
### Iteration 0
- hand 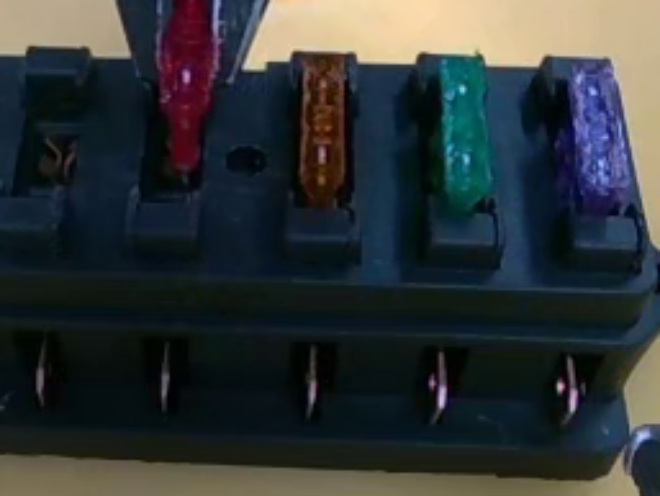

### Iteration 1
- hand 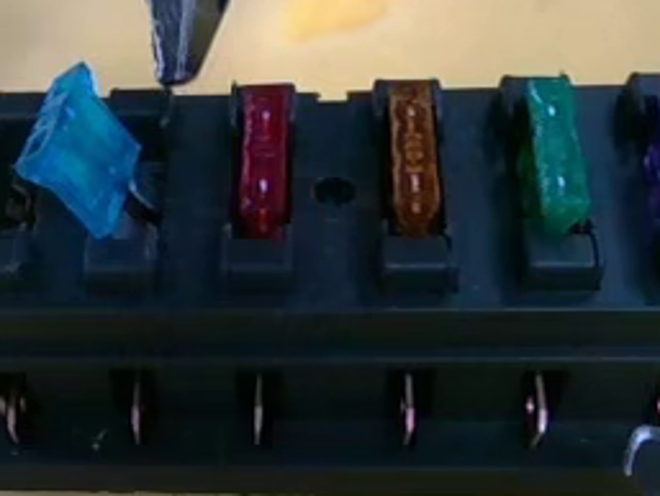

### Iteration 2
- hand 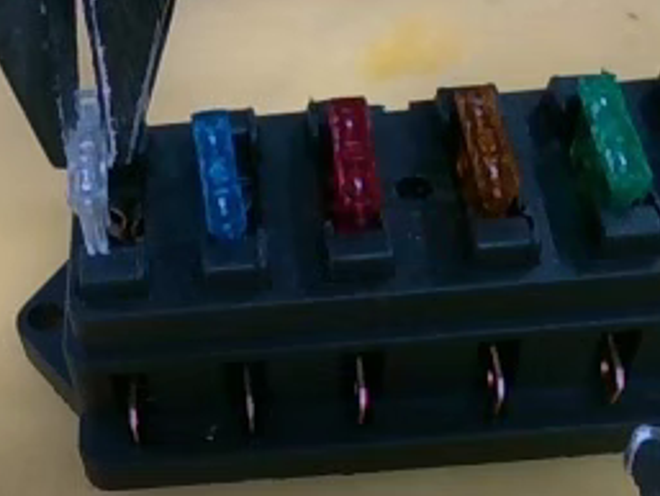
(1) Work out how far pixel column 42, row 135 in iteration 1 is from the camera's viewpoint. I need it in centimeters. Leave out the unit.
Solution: 11.9
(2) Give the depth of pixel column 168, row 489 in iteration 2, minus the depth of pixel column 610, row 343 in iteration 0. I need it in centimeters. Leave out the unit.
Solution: 2.1
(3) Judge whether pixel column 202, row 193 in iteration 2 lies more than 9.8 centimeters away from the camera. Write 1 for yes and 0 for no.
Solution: 1
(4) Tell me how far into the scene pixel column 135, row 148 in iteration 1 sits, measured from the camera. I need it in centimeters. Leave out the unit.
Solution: 12.6
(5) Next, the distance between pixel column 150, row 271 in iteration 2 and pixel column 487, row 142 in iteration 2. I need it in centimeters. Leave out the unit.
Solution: 5.0
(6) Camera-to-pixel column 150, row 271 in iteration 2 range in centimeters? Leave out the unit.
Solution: 13.2
